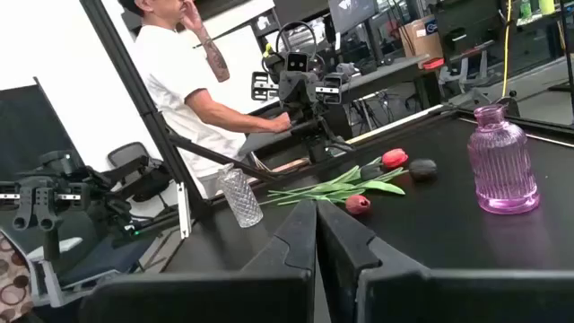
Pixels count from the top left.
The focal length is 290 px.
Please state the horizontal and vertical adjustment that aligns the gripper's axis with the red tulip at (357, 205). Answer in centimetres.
right: 9.2 centimetres, down: 17.2 centimetres
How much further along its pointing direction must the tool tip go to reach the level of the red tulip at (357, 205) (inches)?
approx. 12.4 inches
